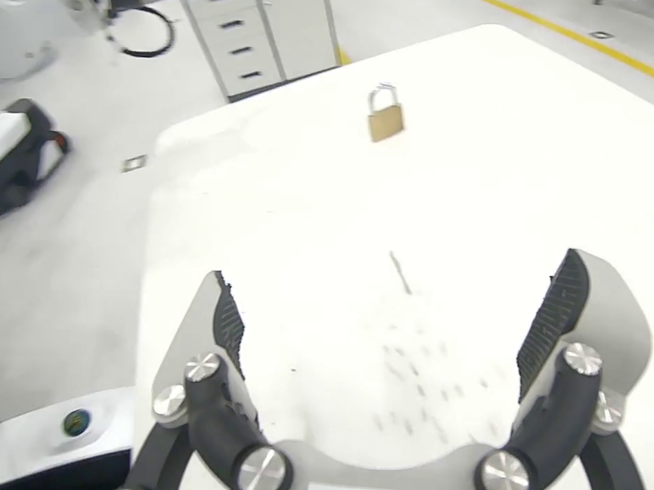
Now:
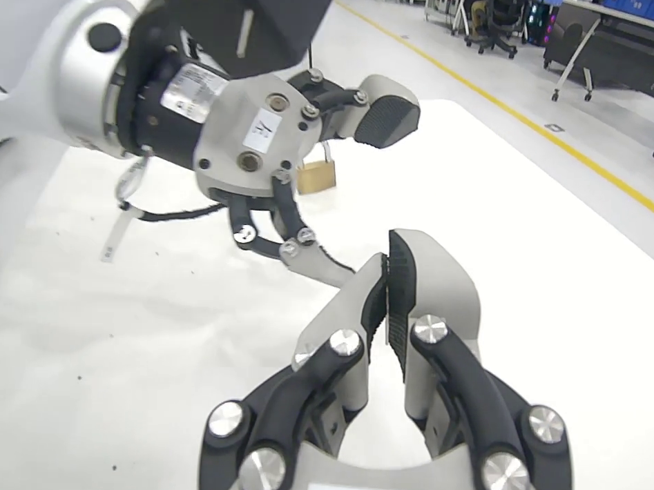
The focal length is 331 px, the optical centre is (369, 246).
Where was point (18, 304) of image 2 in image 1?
[163, 274]
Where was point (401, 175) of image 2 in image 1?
[465, 107]
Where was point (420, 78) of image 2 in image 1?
[446, 7]
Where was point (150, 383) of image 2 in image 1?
[296, 315]
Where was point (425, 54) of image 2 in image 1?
out of view
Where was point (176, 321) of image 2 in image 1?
[300, 266]
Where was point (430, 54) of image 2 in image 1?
out of view
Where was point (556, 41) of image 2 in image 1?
out of view
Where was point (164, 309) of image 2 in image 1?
[287, 258]
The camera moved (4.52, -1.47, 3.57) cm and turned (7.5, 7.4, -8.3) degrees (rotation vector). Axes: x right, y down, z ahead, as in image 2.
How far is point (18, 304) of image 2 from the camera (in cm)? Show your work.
Match in image 1: (163, 274)
Lens distortion: too large to triangulate
Depth ≈ 25.3 cm
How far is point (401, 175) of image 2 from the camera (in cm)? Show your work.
Match in image 1: (465, 107)
Lens distortion: small
With the camera's turn undone = (465, 107) rotated by (-7.5, -7.4, 8.3) degrees = (432, 170)
Parallax in x = 432 - 401 = 31 px
Pixels from centre = 432 - 369 = 63 px
Depth = (focal length × move right - pixels from centre × move ahead) / parallax = (331 × 4.52 - 63 × 3.57) / 31 = (1496.12 - 224.91) / 31 = 1271.21 / 31 = 41.0 cm
